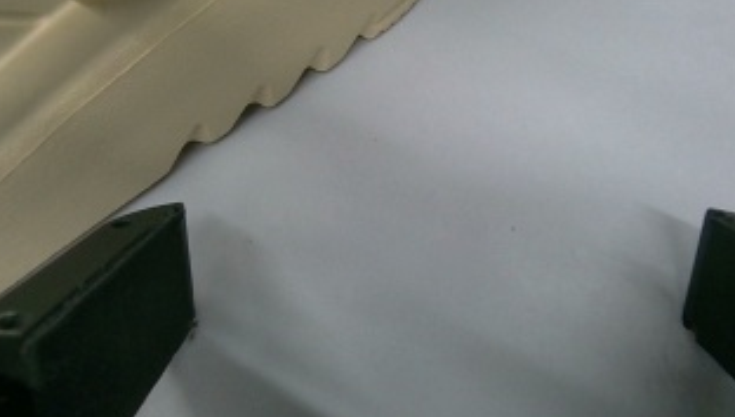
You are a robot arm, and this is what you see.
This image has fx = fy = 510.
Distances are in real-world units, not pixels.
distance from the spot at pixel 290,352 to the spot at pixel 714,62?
about 11.9 centimetres

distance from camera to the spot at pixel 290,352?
about 9.8 centimetres

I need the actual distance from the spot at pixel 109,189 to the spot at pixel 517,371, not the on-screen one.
about 8.7 centimetres

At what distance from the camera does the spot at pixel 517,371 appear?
about 9.4 centimetres

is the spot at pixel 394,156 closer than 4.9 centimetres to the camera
nope

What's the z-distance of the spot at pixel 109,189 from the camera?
about 10.4 centimetres

